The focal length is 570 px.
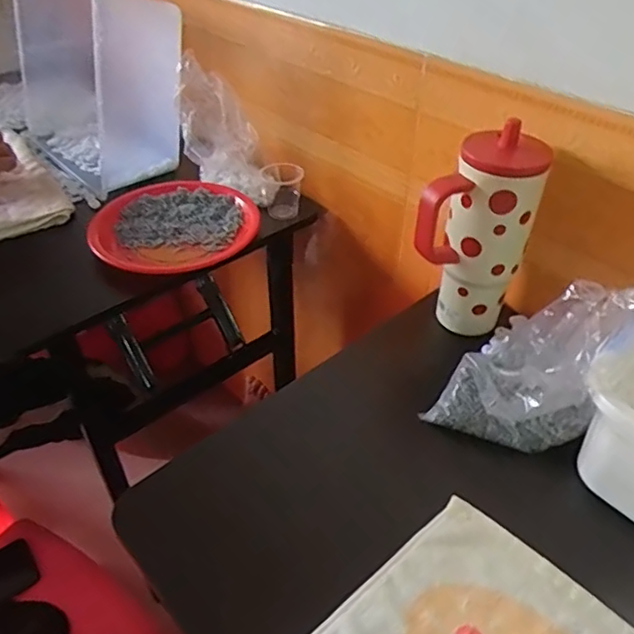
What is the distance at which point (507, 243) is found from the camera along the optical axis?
576 mm

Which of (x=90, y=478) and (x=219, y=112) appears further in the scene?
(x=90, y=478)

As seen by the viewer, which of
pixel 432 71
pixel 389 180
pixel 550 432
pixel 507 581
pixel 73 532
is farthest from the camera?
pixel 73 532

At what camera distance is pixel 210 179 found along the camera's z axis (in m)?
0.97

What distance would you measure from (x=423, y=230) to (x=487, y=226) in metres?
0.06

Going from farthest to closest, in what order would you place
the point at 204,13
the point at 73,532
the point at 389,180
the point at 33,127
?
the point at 73,532, the point at 33,127, the point at 204,13, the point at 389,180

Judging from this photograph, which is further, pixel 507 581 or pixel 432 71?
pixel 432 71

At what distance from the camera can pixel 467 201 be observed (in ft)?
1.85

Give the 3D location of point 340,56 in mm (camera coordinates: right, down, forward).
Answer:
(31, -343, 753)

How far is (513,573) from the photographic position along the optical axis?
1.477ft

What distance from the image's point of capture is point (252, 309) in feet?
4.61

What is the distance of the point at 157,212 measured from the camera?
34.52 inches

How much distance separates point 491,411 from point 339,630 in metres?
0.23

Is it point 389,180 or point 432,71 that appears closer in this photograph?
point 432,71

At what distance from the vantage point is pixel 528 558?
18.00 inches

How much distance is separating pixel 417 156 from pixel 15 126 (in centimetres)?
87.4

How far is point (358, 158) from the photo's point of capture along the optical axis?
0.80m

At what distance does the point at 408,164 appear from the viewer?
2.484ft

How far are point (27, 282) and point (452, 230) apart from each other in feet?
2.01

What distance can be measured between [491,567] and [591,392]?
0.16 metres

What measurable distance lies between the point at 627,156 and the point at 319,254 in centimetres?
143.1

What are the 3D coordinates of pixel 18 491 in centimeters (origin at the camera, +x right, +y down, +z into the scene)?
(-70.1, 41.0, 134.0)

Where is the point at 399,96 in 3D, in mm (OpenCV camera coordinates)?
(104, -278, 718)
